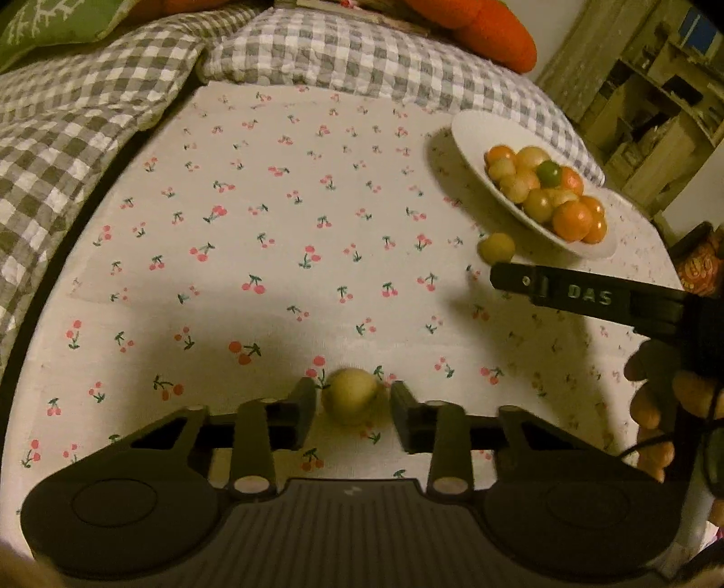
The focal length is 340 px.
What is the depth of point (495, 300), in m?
0.24
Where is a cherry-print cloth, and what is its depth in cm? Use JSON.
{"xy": [285, 235], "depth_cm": 22.2}
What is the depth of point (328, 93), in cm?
33.2
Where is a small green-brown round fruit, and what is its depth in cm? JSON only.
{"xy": [498, 248], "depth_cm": 24.1}
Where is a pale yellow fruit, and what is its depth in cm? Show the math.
Position in the image: (353, 388)
Endpoints: (337, 420), (359, 369)
Size in the image = √((359 − 337)² + (420 − 369)²) = 56 px
Actual size ≈ 2.7 cm
Depth = focal length × actual size ÷ size in the image = 340 × 2.7 ÷ 56 = 16.4 cm
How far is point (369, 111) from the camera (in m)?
0.32
